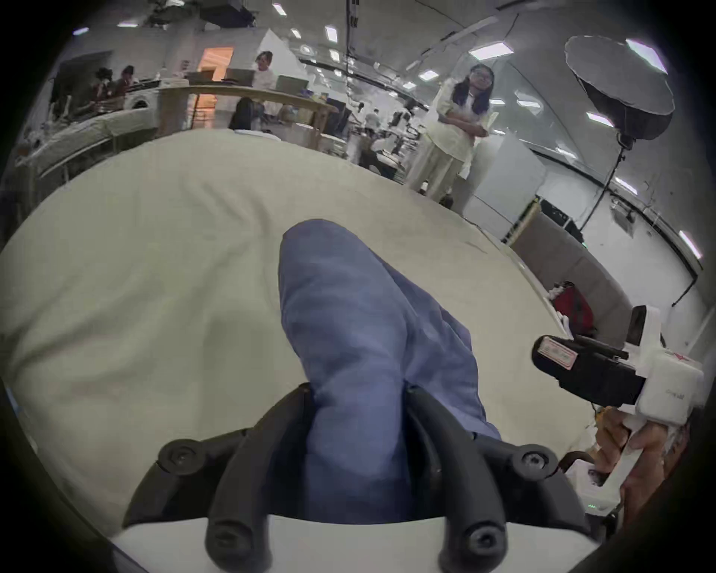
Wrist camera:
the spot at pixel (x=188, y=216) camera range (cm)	22.9
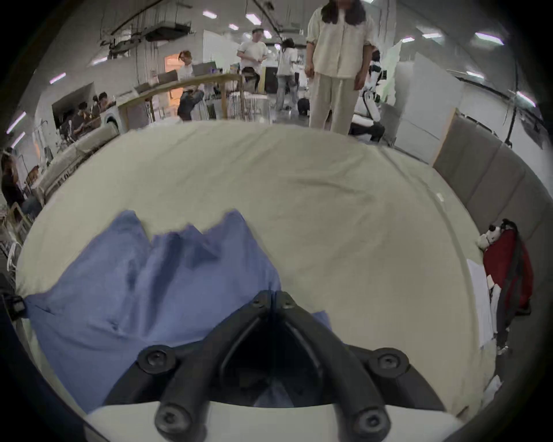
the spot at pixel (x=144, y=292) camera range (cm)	14.8
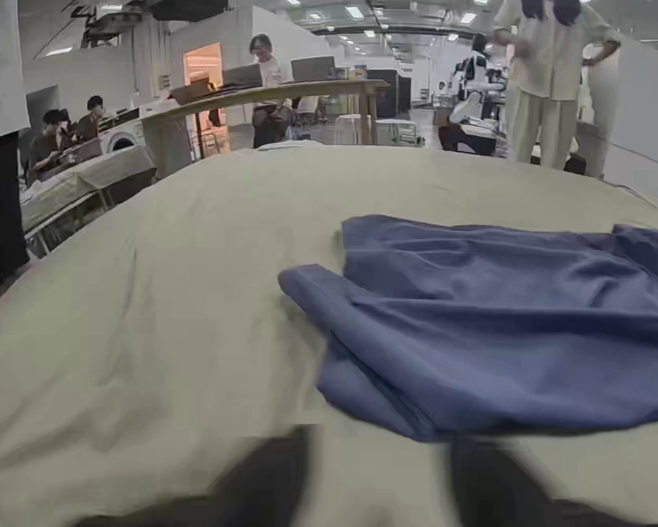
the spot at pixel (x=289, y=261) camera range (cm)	33.8
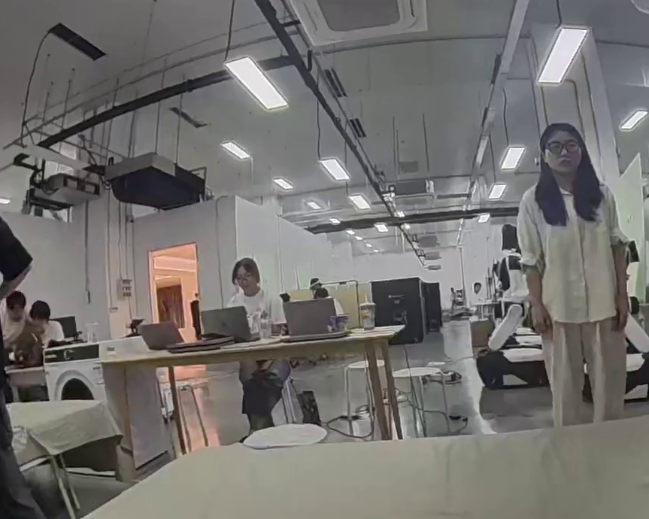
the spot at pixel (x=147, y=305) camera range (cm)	761.3
